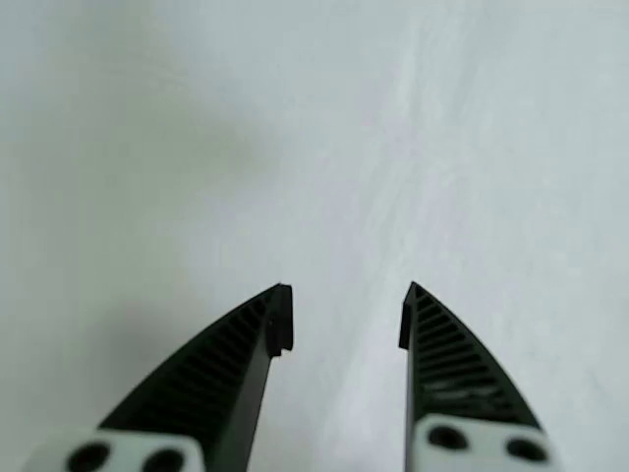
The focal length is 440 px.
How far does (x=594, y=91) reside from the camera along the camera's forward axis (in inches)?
8.20

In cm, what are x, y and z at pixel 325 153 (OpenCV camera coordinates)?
(0.6, -4.3, 22.5)

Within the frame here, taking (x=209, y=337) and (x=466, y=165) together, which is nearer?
(x=209, y=337)

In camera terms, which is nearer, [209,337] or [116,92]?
[209,337]

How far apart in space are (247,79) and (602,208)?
185mm

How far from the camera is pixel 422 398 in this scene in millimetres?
86

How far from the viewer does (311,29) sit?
0.226 m

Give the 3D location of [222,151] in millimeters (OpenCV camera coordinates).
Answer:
(-48, -45, 233)

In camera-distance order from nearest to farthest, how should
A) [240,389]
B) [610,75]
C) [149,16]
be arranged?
1. [240,389]
2. [610,75]
3. [149,16]

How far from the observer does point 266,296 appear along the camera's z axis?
12.3 cm

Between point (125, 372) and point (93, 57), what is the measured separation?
0.172 m

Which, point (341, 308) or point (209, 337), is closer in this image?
point (209, 337)

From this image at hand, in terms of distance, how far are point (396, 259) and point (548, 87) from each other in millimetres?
108

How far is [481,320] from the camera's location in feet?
0.707

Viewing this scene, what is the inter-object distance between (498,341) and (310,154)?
0.130m

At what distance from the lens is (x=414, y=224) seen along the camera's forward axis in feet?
0.719

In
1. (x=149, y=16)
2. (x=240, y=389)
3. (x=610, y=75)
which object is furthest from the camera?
(x=149, y=16)

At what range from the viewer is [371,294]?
0.222 meters

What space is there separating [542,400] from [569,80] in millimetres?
152

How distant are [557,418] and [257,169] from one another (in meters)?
0.190

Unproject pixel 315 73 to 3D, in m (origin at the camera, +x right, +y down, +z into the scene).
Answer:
(0.001, -0.084, 0.226)

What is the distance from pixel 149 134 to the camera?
238 millimetres

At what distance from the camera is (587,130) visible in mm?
209
